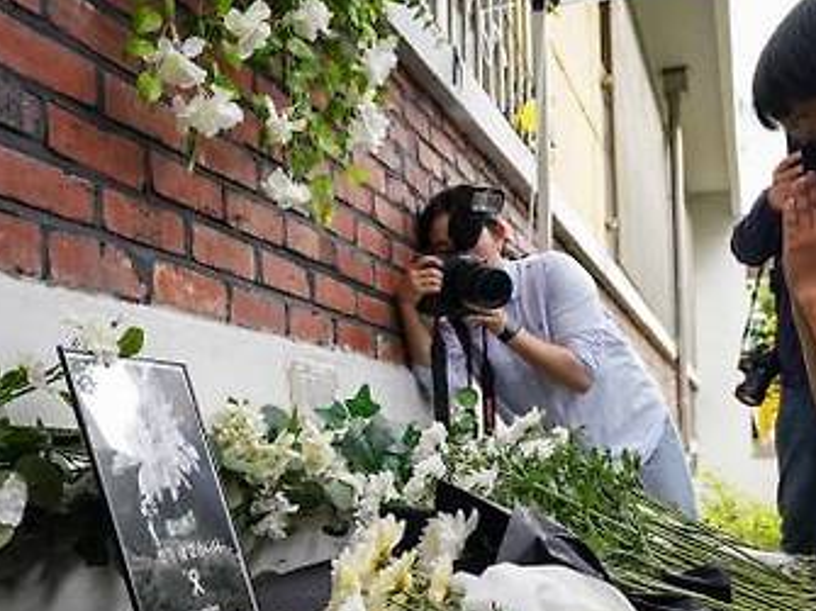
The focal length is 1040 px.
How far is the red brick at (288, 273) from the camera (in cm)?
214.2
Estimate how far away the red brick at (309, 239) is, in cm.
227.7
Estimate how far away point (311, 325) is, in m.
2.268
